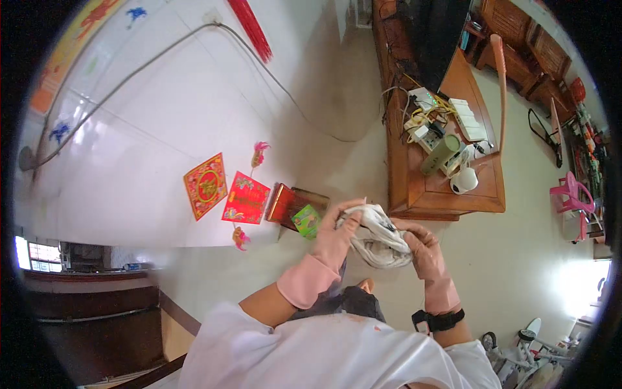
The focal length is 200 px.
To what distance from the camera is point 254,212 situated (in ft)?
2.82

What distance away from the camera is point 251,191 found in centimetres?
79.3

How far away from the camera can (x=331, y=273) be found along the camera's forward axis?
0.31 m

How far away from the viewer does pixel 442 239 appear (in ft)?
3.53

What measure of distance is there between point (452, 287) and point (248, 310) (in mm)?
370

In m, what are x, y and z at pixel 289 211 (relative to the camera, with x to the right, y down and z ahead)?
(-0.157, 0.052, 1.148)

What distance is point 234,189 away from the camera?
26.36 inches

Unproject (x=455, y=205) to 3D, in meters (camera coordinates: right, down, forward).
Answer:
(0.501, 0.009, 0.585)

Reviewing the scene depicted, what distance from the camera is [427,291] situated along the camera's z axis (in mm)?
316

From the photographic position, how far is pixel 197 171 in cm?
47.1

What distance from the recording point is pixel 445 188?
1.990 ft

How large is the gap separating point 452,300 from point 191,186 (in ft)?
2.18

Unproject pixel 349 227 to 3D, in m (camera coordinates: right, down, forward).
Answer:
(0.056, 0.041, 0.325)

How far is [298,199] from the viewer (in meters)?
1.23

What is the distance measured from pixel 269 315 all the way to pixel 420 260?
0.28 m

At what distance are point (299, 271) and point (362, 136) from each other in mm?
1154
